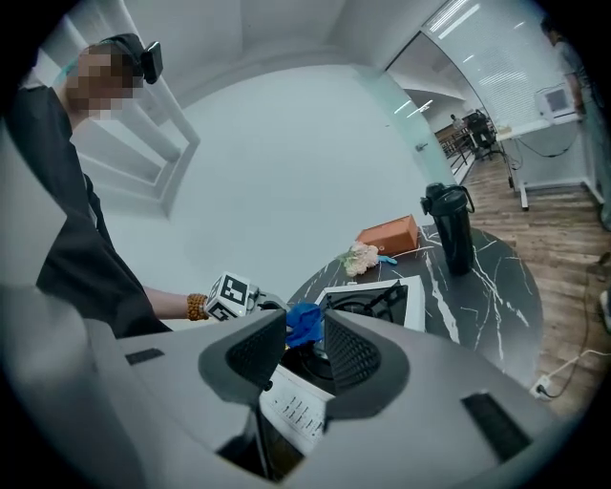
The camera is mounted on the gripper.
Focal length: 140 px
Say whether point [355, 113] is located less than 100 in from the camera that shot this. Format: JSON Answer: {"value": true}
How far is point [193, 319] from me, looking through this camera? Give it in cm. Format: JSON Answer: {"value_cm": 26.0}
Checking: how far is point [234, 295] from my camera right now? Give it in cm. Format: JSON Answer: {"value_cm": 24.4}
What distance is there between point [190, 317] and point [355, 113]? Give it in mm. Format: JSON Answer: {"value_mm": 1982}
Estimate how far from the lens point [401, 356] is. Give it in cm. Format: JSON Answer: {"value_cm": 4.2}
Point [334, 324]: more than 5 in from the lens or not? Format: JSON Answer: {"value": false}
